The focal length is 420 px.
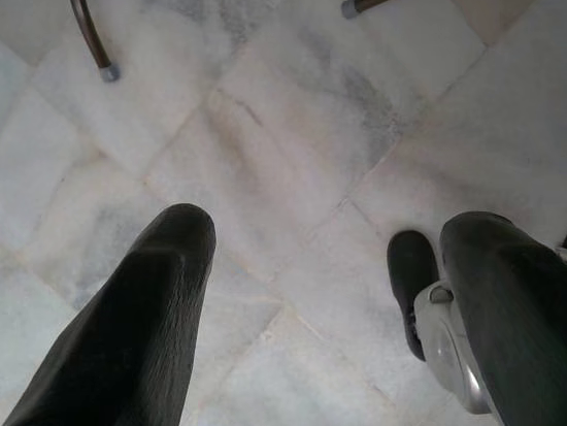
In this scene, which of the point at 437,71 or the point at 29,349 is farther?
the point at 29,349

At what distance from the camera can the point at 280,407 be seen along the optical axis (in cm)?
66.4

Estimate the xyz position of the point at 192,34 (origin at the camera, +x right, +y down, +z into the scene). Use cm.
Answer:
(-14.4, -28.2, 66.5)

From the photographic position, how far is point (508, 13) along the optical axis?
0.586 metres

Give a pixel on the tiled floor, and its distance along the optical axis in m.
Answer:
[277, 145], 0.650 m

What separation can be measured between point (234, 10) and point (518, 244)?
0.669 m

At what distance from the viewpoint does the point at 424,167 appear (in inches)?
24.12

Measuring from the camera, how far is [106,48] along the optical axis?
69.1 centimetres

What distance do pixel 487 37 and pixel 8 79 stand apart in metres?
0.772

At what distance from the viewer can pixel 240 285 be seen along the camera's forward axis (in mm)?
668

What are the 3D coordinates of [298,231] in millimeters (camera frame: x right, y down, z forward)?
(23, 28, 649)

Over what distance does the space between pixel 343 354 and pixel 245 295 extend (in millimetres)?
175

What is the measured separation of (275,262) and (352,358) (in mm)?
186

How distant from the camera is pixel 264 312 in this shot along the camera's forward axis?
66.3 centimetres

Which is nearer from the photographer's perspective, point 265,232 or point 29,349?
point 265,232

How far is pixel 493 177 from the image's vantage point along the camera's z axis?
597 mm

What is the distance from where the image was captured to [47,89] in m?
0.712

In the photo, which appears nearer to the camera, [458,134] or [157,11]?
[458,134]
